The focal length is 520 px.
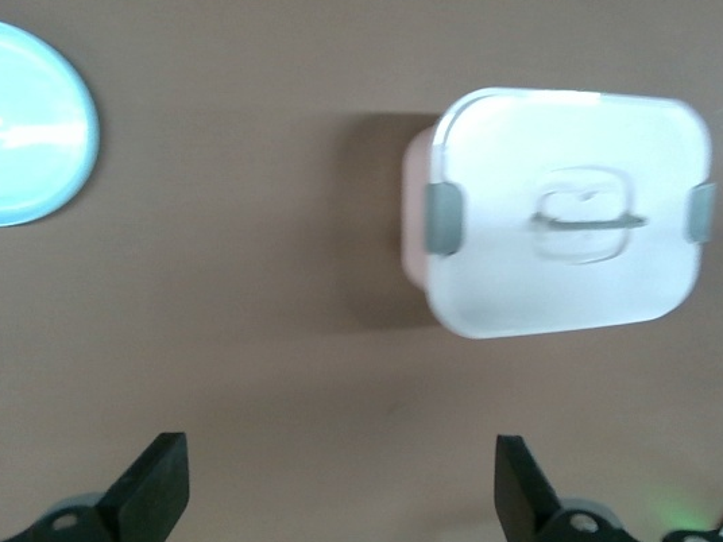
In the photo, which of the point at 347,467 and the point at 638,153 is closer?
the point at 638,153

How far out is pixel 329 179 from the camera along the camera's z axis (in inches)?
23.48

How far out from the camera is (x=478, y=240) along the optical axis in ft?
1.614

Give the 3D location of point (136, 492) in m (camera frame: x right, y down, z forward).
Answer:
(-0.051, 0.051, 0.120)

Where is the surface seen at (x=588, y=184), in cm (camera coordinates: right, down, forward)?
(23.0, -8.8, 52.0)

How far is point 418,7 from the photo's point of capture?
591 mm

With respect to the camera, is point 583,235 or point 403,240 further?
point 403,240

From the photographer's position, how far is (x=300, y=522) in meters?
0.661

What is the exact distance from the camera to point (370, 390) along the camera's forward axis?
65.7 cm

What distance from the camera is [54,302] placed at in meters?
0.537

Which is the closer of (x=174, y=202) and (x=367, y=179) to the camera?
(x=174, y=202)

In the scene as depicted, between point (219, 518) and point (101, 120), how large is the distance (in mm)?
467

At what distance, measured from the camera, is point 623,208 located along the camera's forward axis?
0.539 metres

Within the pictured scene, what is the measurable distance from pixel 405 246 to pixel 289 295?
0.483 feet

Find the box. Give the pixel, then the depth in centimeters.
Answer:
(572, 302), 54.1 centimeters

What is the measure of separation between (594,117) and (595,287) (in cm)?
17.4

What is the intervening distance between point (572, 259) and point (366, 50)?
0.321 meters

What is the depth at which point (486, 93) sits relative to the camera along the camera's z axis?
474 millimetres
